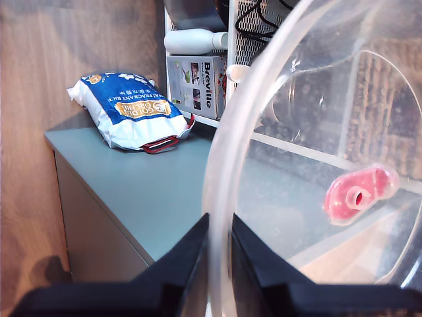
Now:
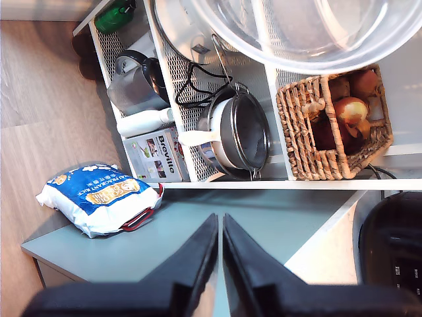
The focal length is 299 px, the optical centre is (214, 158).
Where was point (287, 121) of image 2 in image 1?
[364, 86]
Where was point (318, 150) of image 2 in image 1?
[389, 132]
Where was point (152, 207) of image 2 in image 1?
[178, 136]
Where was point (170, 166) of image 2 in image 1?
[208, 99]
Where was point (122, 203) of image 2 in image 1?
[150, 123]
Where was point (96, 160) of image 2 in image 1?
[135, 69]
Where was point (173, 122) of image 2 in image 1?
[225, 51]
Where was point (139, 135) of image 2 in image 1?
[185, 55]
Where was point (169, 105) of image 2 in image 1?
[226, 29]
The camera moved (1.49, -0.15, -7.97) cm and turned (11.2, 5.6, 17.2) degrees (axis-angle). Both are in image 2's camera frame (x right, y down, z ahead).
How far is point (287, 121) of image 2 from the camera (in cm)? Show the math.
Match in image 1: (364, 86)
Lens distortion: small
Without the rotation = (364, 86) rotated by (-11.2, -5.6, -17.2) degrees = (307, 113)
Shift in x = 307 − 287 = 20 px
Pixels from centre = 307 − 214 = 93 px
Depth = (focal length × move right − pixels from centre × move ahead) / shift = (299 × 1.49 − 93 × (-7.97)) / 20 = (445.51 − (-741.21)) / 20 = 1186.72 / 20 = 59.3 cm
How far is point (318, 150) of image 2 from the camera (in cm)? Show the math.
Match in image 1: (389, 132)
Lens distortion: small
Without the rotation = (389, 132) rotated by (-11.2, -5.6, -17.2) degrees = (344, 146)
Shift in x = 344 − 318 = 26 px
Pixels from centre = 344 − 214 = 130 px
Depth = (focal length × move right − pixels from centre × move ahead) / shift = (299 × 1.49 − 130 × (-7.97)) / 26 = (445.51 − (-1036.1)) / 26 = 1481.61 / 26 = 57.0 cm
